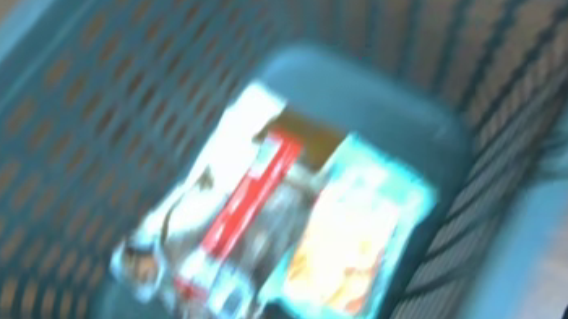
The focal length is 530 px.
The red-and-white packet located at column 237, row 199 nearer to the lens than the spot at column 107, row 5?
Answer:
no
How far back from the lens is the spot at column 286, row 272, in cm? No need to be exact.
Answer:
Depth: 35 cm.
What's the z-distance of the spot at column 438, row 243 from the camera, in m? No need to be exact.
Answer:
The camera is 0.40 m from the spot at column 438, row 243.
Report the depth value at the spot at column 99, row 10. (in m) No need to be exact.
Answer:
The spot at column 99, row 10 sits about 0.33 m away.
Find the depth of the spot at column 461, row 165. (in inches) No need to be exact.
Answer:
Roughly 19 in from the viewpoint.
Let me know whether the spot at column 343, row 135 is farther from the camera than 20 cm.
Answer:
yes
